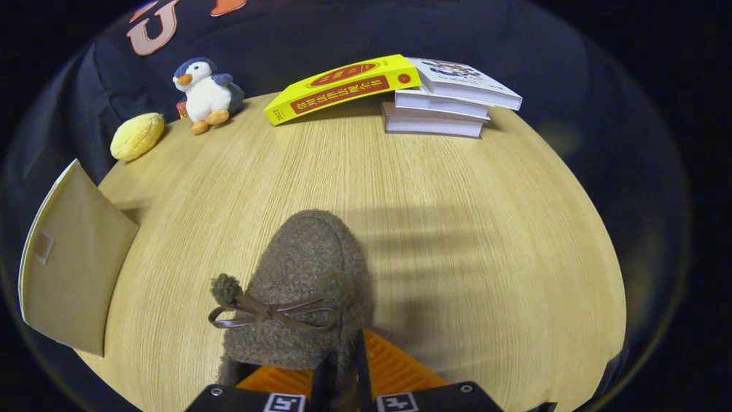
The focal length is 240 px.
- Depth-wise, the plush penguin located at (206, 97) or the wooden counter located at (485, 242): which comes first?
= wooden counter
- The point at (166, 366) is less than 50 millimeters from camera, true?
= no
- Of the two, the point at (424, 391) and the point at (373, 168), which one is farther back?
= point at (373, 168)
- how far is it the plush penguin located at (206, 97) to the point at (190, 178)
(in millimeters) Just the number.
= 238
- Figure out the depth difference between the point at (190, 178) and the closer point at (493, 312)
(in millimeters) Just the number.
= 143
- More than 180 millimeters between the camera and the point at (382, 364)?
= no
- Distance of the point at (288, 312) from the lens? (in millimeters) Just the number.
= 109
